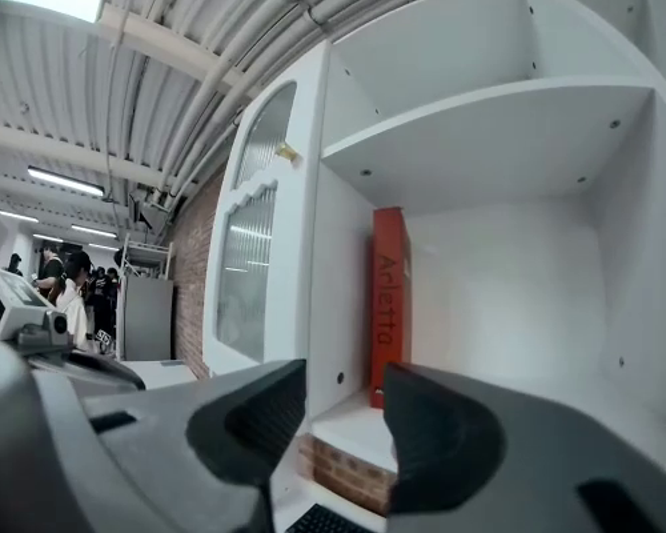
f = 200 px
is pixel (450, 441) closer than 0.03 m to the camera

no

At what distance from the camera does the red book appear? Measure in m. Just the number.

0.234

